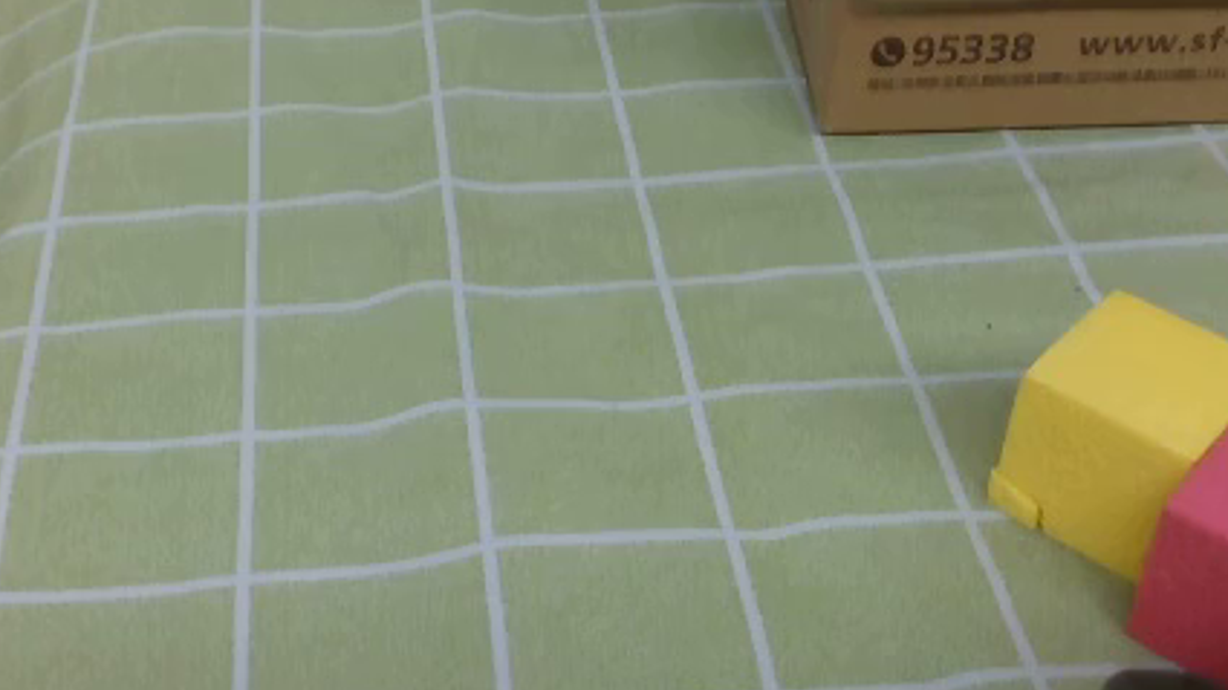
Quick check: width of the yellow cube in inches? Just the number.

1.3

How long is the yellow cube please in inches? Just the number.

1.9

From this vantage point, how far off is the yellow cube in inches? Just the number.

12.8

